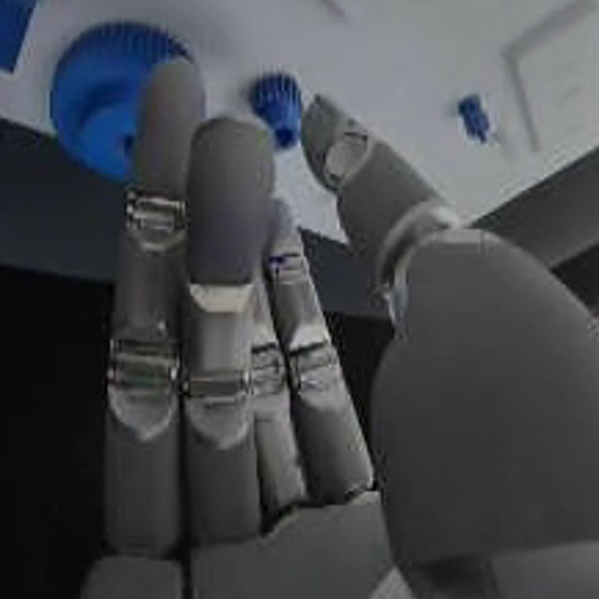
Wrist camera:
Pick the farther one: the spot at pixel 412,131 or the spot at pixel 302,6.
spot at pixel 412,131
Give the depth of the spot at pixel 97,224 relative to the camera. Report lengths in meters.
0.211
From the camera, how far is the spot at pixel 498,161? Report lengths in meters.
0.232
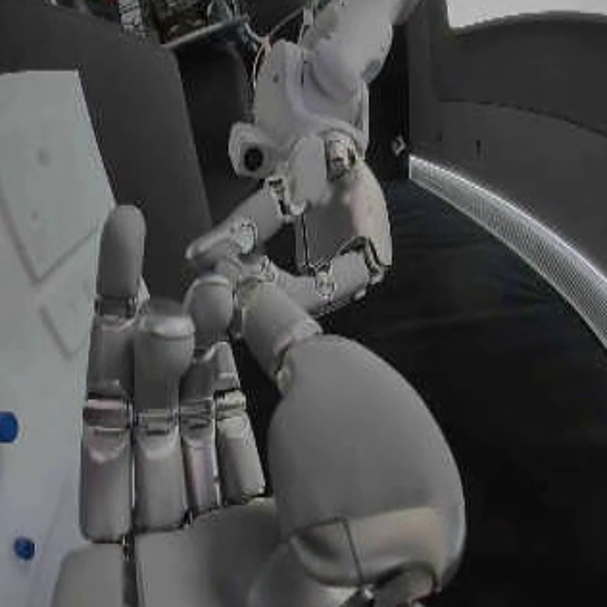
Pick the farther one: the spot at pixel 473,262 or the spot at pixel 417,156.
spot at pixel 417,156
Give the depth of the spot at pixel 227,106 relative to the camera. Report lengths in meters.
1.139
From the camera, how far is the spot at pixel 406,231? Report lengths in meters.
1.812
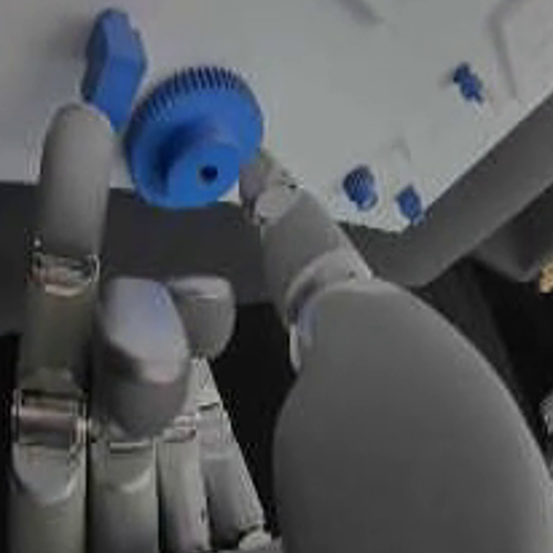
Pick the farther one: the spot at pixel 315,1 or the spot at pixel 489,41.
spot at pixel 489,41
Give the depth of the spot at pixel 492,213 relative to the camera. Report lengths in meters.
0.548
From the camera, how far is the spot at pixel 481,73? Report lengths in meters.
0.210
